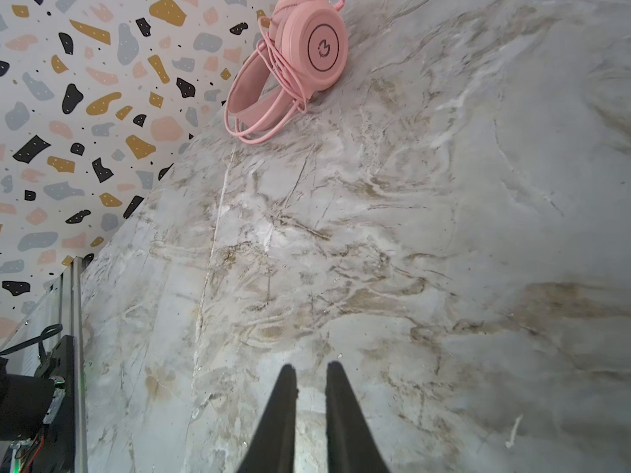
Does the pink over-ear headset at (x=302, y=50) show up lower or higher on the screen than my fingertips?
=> higher
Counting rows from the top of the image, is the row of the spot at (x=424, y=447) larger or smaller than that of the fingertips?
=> larger
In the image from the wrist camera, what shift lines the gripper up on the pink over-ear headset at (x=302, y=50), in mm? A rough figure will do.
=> left by 7; up by 94
